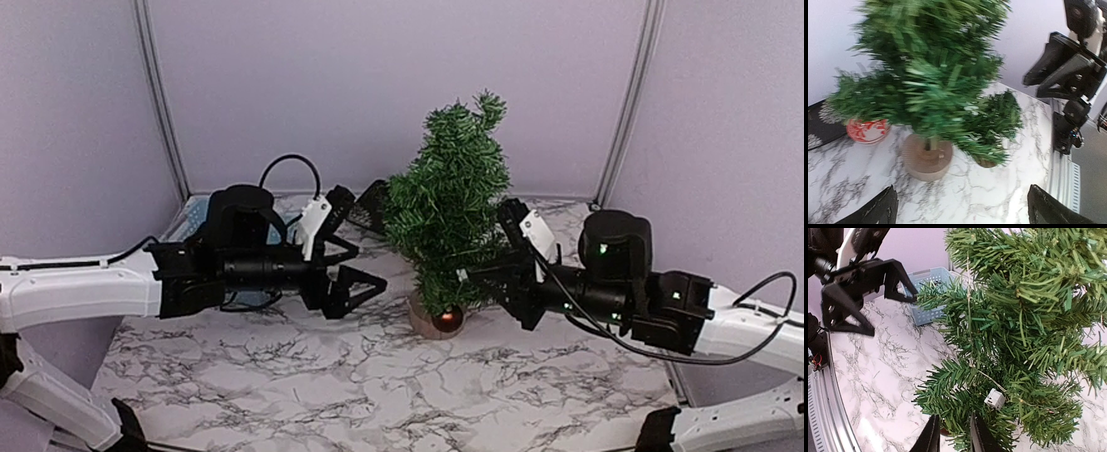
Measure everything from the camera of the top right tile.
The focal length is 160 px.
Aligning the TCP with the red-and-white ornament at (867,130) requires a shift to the left.
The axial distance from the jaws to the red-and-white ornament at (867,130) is 25 cm.
